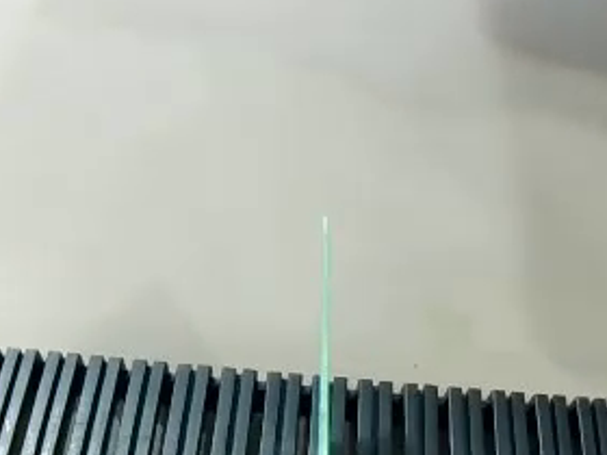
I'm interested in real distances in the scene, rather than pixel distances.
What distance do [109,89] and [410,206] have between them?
17.1cm

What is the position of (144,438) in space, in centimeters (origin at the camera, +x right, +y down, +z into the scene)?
(-5.3, 6.9, 24.8)

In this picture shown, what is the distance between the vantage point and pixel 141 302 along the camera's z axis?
310 millimetres

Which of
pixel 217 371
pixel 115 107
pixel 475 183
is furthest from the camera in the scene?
pixel 115 107

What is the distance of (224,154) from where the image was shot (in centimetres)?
36.9

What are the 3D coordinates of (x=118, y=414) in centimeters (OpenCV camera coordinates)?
(-6.4, 6.4, 25.7)

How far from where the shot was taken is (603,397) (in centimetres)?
28.8

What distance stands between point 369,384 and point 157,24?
270 millimetres

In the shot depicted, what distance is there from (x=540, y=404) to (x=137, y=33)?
30.4cm

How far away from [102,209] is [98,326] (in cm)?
6.4

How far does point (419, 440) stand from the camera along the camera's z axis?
0.254 metres

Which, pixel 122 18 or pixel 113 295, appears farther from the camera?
pixel 122 18

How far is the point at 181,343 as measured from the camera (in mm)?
297

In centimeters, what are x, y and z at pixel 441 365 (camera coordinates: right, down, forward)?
(5.4, 5.3, 29.6)

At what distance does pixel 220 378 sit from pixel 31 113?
0.618 feet

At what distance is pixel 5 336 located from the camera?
29.6cm

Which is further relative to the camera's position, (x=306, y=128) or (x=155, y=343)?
(x=306, y=128)

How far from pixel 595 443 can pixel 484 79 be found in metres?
0.229

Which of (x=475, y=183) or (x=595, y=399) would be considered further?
(x=475, y=183)

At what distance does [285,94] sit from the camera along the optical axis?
1.318 ft

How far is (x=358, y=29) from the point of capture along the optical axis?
44.5 centimetres

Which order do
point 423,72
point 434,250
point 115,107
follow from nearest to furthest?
point 434,250 < point 115,107 < point 423,72

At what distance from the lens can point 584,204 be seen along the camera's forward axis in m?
0.360
